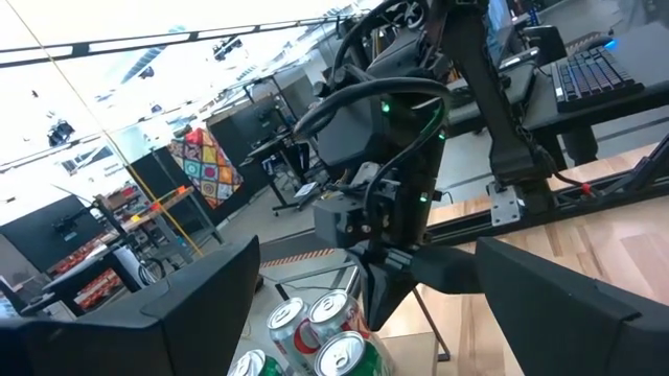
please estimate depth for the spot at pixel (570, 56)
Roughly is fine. It's about 108 cm away.
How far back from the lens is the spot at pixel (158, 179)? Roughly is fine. It's about 464 cm away.
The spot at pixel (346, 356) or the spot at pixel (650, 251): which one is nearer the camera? The spot at pixel (346, 356) is the nearer one.
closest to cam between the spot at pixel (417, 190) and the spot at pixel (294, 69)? Should be the spot at pixel (417, 190).
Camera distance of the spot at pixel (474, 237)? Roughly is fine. Around 66 cm.
